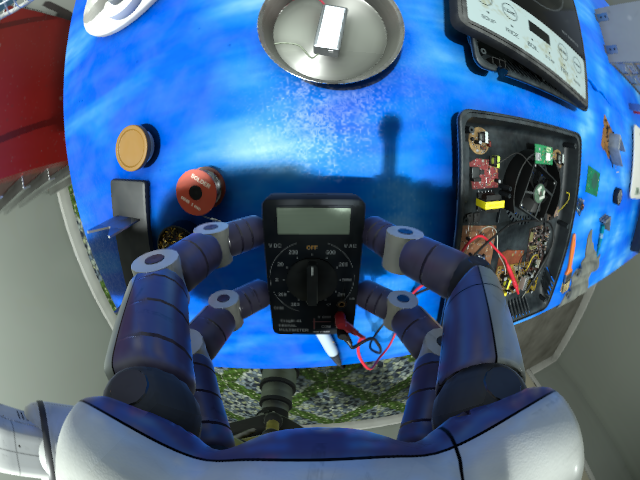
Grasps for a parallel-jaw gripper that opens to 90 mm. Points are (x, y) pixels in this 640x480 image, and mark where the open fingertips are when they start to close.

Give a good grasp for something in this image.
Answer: [[140, 117], [141, 177]]

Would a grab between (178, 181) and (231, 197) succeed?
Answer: Yes

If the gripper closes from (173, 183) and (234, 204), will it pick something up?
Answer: Yes

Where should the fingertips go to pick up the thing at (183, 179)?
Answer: [[192, 160], [215, 216]]

